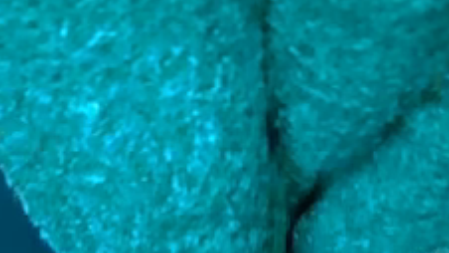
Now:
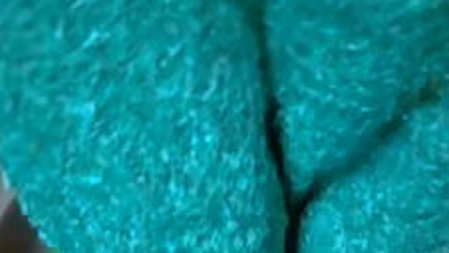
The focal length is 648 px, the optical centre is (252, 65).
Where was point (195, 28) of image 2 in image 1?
moved
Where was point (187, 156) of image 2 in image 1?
moved
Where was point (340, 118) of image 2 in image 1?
moved
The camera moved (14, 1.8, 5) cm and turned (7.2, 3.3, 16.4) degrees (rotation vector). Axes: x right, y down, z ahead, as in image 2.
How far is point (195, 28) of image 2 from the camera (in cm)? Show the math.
In image 1: it moved, so can't triangulate
Depth ≈ 7.1 cm
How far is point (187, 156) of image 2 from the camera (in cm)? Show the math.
In image 1: it moved, so can't triangulate
Depth ≈ 7.3 cm
